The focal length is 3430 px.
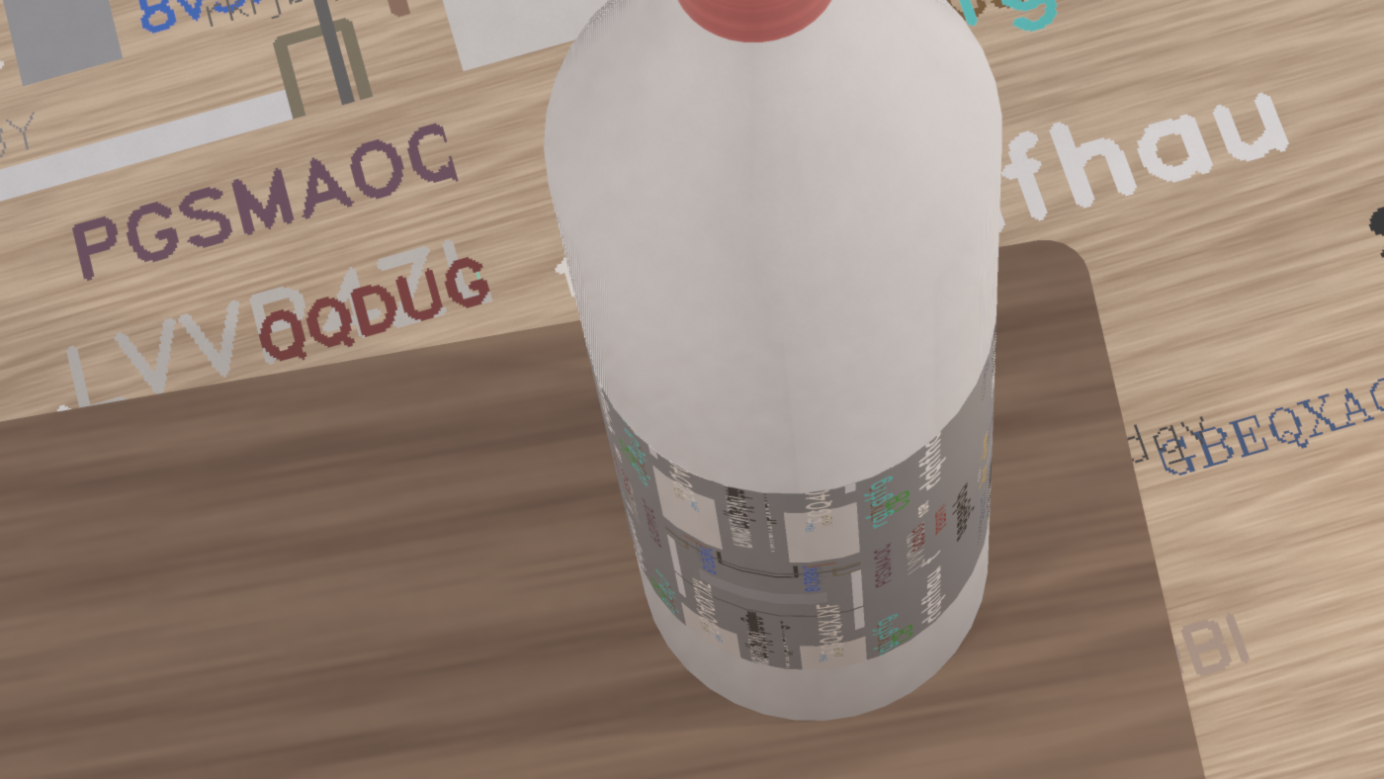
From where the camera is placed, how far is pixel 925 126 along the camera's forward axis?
63.0cm

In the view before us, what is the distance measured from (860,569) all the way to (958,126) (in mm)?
150

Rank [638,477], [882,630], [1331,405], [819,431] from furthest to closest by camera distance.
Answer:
1. [1331,405]
2. [882,630]
3. [638,477]
4. [819,431]

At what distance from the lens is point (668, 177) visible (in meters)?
0.624

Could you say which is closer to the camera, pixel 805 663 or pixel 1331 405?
pixel 805 663

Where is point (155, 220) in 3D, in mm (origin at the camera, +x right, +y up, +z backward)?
(-144, 45, -922)

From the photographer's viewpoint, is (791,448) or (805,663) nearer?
(791,448)

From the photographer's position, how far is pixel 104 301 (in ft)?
2.996

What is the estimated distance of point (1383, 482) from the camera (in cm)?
86.9

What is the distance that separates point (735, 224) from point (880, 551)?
0.148 meters

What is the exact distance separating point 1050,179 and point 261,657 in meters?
0.242

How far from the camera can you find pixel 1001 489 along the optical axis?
874 mm

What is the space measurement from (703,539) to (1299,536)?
0.620 feet

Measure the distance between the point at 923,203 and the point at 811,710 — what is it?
0.241 m

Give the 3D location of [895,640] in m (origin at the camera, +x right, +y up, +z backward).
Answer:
(0.048, -0.059, -0.812)

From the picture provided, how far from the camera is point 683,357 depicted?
2.155 ft

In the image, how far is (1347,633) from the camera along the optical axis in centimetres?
85.4

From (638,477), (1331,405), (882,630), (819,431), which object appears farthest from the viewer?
(1331,405)

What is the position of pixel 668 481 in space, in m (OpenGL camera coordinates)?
(-0.005, -0.020, -0.729)

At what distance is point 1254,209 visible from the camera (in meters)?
0.901

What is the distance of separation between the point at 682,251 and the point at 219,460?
0.953ft

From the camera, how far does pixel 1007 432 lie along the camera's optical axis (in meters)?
0.881
